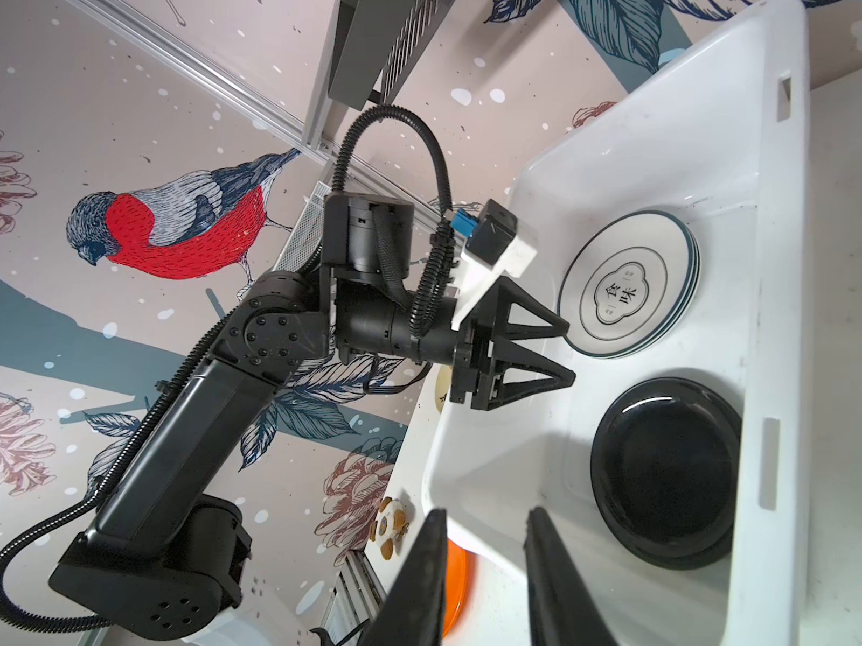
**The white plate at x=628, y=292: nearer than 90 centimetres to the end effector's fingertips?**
yes

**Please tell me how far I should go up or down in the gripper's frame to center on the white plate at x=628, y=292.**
down: 8.1 centimetres

